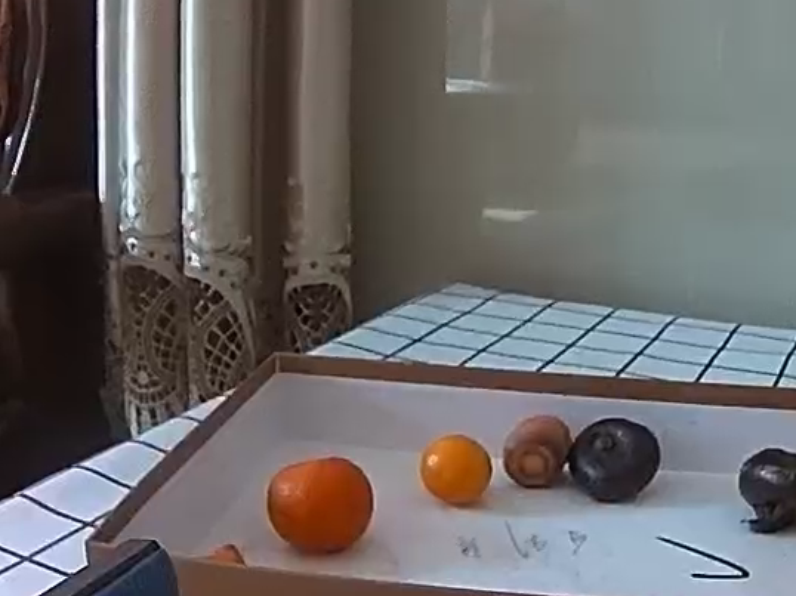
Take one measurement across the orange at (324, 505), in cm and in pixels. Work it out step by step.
Physical size ~ 4.2 cm
Opposite edges: (267, 505), (372, 505)
Size in pixels = 372 - 267 = 105 px
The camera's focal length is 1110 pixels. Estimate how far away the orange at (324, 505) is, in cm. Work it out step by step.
Depth = focal length * physical size / size in pixels = 1110 * 4.2 / 105 = 44.4 cm
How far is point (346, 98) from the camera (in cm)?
86.8
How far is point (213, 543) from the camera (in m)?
0.433
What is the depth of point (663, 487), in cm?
51.5
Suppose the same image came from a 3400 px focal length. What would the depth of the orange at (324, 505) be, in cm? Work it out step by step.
Depth = focal length * physical size / size in pixels = 3400 * 4.2 / 105 = 136.0 cm
